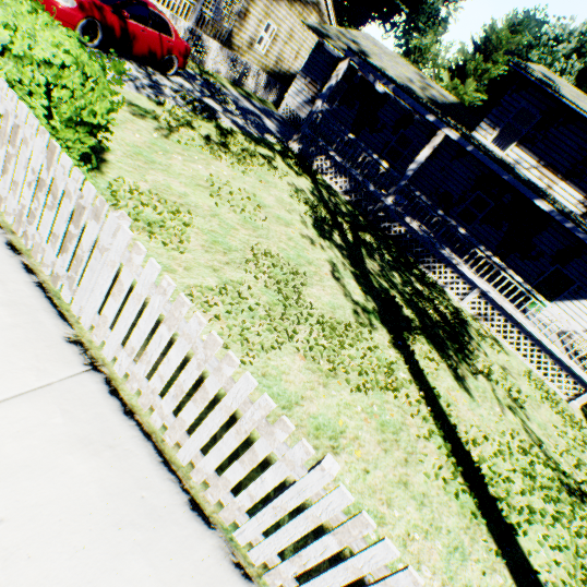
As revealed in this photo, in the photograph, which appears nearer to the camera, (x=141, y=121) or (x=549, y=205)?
(x=141, y=121)

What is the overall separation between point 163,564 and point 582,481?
31.5ft

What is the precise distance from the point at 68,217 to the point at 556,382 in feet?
54.6

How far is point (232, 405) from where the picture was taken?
101 inches

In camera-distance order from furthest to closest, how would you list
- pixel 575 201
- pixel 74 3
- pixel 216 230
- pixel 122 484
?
pixel 575 201, pixel 74 3, pixel 216 230, pixel 122 484

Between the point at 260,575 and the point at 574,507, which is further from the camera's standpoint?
the point at 574,507

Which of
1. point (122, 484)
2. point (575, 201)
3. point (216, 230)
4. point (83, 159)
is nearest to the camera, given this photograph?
point (122, 484)

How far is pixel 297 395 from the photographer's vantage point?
4.55m

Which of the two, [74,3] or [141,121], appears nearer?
[141,121]

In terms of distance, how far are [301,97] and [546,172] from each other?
13.4 m

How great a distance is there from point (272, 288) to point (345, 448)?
9.32ft

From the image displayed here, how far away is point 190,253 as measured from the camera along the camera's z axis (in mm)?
5418

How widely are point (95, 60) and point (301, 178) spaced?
30.8ft

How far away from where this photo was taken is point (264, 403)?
2.42 meters

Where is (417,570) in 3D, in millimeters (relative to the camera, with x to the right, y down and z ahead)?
(1313, 2919, 3707)

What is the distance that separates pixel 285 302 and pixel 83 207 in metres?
3.41

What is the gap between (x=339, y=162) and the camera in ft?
47.9

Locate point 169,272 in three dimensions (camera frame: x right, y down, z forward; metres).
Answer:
(-1.69, -0.30, 4.83)

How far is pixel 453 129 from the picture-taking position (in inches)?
484

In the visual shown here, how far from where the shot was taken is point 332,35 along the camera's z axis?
18.7 meters

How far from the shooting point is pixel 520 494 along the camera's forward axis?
19.5 feet

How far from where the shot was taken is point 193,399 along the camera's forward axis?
278 cm

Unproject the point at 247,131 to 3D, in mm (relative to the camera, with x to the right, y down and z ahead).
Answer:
(-1746, -6158, 13186)
